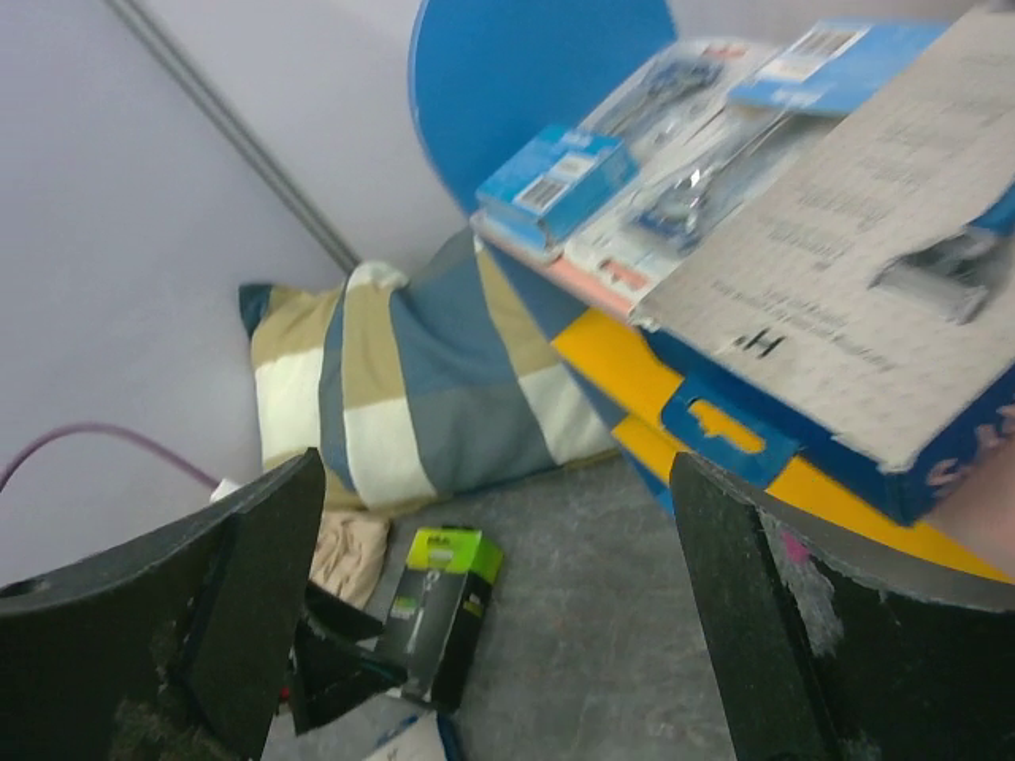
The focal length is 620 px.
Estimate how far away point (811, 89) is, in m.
0.293
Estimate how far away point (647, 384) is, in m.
0.432
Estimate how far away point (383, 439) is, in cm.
78.4
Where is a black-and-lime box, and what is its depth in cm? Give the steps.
Location: (452, 563)
Endpoints: (411, 697), (461, 528)
Apparent size = sqrt((461 - 411)**2 + (697 - 528)**2) = 176 px
Real size ~ 18.5 cm
Depth = focal length * real size / apparent size = 620 * 18.5 / 176 = 65.2 cm
